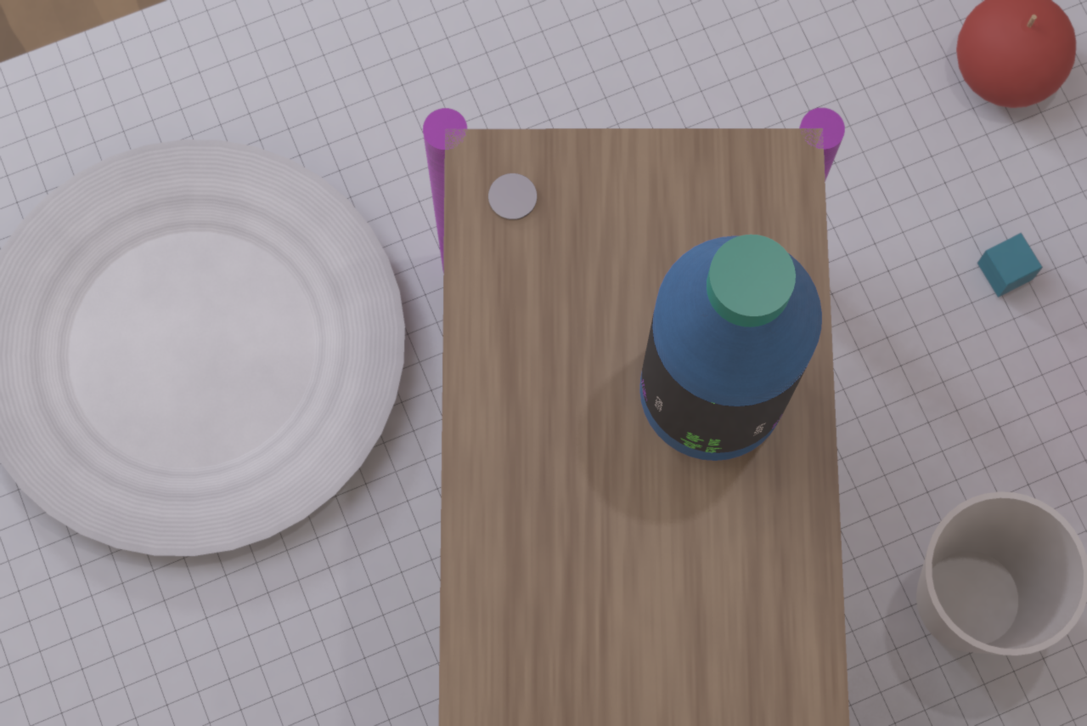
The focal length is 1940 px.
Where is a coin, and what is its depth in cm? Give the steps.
Position in the image: (512, 196)
Edge pixels: (488, 196), (536, 196)
Size in the image = 536 − 488 = 48 px
True size ≈ 2.1 cm
Distance = focal length × true size ÷ size in the image = 1940 × 2.1 ÷ 48 = 84.9 cm
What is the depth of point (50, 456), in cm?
100.1
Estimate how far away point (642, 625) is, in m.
0.797
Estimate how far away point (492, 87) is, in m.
1.071
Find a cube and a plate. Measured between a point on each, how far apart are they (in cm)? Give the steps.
Cube: at (1009, 264), depth ≈ 102.1 cm
Plate: at (194, 347), depth ≈ 102.6 cm
Difference across the image ≈ 43.3 cm
Depth difference = 102.6 − 102.1 = 0.5 cm
Distance = √(difference across the image² + depth difference²) = √(43.3² + 0.5²) = 43.3 cm
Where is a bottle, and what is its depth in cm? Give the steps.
Position in the image: (728, 345)
Edge pixels: (654, 309), (798, 382)
Size in the image = √((798 − 654)² + (382 − 309)²) = 161 px
True size ≈ 5.9 cm
Distance = focal length × true size ÷ size in the image = 1940 × 5.9 ÷ 161 = 71.1 cm
